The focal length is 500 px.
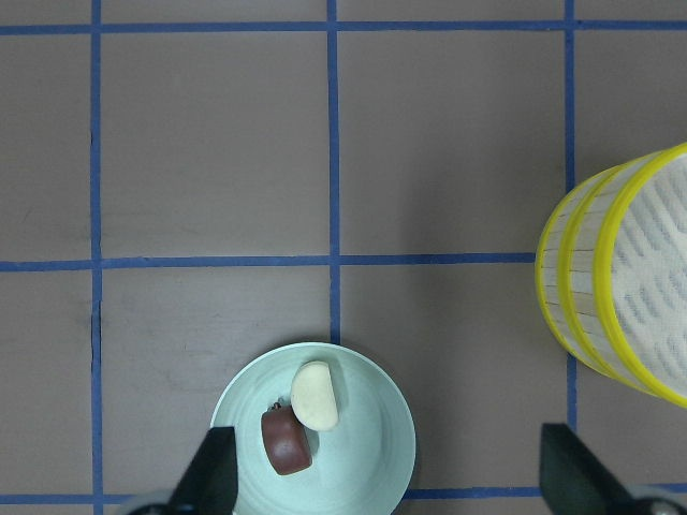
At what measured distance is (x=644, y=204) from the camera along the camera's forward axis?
41.8cm

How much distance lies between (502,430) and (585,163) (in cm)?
28.6

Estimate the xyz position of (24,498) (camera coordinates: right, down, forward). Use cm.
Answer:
(-33.1, 24.7, 50.3)

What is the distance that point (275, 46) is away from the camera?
510mm

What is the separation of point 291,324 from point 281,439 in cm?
11.0

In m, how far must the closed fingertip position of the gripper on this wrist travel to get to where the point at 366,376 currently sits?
0.341

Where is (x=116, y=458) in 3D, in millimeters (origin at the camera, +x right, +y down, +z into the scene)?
(-236, 206, 504)

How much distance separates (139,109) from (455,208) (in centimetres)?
34.0

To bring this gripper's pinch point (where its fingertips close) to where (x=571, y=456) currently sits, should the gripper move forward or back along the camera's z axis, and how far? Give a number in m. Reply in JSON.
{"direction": "back", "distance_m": 0.034}

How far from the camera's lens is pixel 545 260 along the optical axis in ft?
1.511

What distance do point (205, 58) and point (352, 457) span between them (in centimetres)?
43.4

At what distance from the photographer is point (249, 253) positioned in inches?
19.98

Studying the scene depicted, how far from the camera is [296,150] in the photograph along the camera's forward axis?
1.670 feet

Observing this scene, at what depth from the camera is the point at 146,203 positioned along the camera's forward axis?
507 mm

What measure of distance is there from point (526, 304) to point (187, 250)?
0.351 metres

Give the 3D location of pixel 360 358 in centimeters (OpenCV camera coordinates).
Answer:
(1.2, 9.9, 48.1)

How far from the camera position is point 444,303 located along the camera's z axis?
1.664ft

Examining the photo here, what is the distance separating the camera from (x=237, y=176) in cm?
50.8

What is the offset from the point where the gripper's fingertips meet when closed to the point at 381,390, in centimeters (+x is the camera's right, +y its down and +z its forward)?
(2.1, 7.4, 33.3)

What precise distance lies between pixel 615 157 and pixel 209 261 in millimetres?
430

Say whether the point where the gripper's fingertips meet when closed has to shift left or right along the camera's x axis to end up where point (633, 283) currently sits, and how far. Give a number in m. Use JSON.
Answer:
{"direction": "right", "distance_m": 0.230}

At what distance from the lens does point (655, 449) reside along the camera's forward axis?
50.6cm
